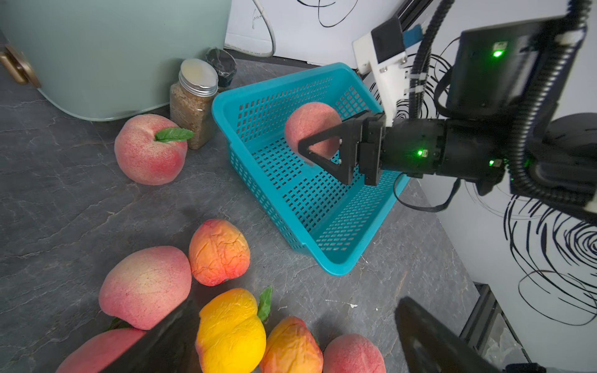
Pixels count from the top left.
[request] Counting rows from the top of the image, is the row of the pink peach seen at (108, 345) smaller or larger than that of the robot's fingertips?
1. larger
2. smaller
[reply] 1. larger
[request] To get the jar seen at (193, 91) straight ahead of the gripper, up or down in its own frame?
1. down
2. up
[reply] 2. up
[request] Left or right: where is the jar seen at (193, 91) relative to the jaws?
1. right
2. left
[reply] 2. left
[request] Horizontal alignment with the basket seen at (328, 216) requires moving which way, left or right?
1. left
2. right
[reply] 2. right
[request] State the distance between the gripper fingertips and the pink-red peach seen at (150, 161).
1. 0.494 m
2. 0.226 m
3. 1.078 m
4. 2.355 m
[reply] 2. 0.226 m
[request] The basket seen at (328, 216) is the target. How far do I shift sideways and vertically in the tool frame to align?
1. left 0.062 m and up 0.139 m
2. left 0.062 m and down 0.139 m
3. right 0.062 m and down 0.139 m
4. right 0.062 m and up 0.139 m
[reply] 3. right 0.062 m and down 0.139 m
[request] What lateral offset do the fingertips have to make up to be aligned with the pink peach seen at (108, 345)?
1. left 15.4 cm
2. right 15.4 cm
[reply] 1. left 15.4 cm
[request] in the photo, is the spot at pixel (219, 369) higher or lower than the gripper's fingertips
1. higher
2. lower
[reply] 2. lower
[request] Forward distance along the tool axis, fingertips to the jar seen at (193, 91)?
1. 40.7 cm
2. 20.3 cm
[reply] 2. 20.3 cm
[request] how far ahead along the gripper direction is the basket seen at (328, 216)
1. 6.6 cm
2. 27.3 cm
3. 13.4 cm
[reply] 2. 27.3 cm
